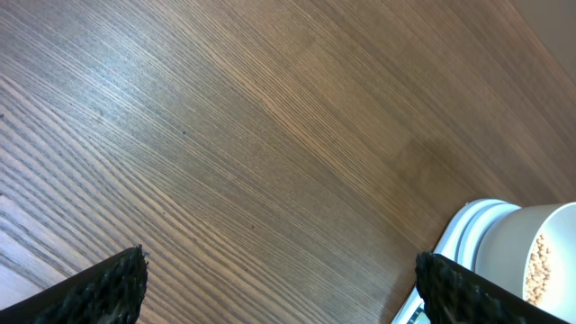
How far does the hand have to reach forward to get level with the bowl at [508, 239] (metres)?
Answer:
Around 0.156m to go.
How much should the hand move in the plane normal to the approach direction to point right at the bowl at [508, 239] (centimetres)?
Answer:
Move the gripper 22.1cm right and 12.4cm down.
